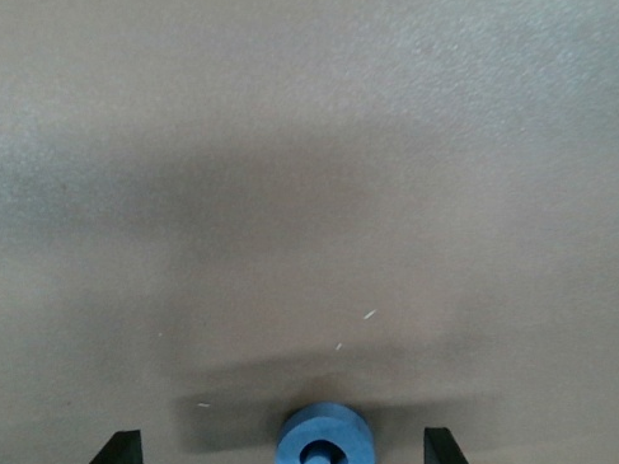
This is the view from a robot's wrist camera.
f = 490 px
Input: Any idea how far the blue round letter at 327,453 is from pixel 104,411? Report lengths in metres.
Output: Around 0.074m
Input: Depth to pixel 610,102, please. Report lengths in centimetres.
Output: Around 13.5cm
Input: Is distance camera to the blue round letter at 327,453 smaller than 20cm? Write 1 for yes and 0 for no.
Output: 1
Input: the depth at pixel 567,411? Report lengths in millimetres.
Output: Around 154mm
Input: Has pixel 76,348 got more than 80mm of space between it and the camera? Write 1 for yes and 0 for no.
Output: 1
